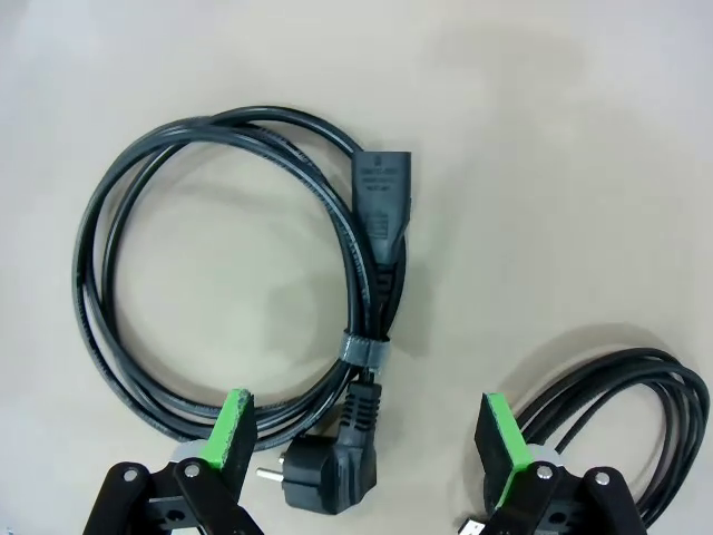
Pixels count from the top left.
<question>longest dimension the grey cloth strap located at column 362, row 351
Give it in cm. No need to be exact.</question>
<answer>Around 2 centimetres, longest side.</answer>
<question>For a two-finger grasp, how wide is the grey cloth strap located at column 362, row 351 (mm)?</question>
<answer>About 11 millimetres, judging by the image.</answer>
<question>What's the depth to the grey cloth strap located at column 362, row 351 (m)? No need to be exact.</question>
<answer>0.16 metres from the camera.</answer>
